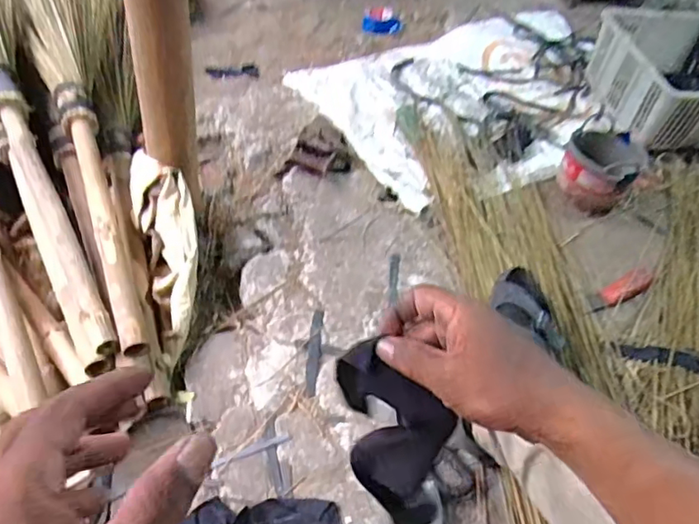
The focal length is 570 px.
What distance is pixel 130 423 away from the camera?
0.79 metres

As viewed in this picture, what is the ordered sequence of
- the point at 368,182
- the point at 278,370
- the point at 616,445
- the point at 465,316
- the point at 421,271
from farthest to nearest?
the point at 368,182 → the point at 421,271 → the point at 278,370 → the point at 465,316 → the point at 616,445

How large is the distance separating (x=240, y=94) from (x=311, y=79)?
0.16 metres

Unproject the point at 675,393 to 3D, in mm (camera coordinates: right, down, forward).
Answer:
(482, 195, 836)

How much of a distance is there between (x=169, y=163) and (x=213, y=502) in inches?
19.26

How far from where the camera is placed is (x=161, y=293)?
86.0 cm

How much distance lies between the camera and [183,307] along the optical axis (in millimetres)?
836

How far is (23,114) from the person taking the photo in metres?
0.96

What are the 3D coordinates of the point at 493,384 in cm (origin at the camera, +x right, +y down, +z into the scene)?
(8.8, 7.5, 34.7)

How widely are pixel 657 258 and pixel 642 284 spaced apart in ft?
0.30

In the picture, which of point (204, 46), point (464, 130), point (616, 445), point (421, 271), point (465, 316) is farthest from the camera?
point (204, 46)

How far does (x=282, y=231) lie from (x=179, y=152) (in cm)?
21.1

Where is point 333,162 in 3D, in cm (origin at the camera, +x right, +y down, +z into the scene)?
(-3.0, -18.5, 106.2)

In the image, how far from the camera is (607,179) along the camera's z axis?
101.7 cm

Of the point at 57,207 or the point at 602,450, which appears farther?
the point at 57,207

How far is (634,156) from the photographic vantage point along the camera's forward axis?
1.01 meters

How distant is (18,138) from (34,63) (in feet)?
0.82

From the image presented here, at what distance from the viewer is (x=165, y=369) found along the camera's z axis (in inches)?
31.53

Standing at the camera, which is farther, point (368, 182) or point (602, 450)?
point (368, 182)

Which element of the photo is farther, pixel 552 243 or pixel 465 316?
pixel 552 243

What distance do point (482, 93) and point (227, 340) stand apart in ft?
2.66

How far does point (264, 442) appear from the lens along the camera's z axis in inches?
29.53

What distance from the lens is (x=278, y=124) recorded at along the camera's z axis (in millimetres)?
1148
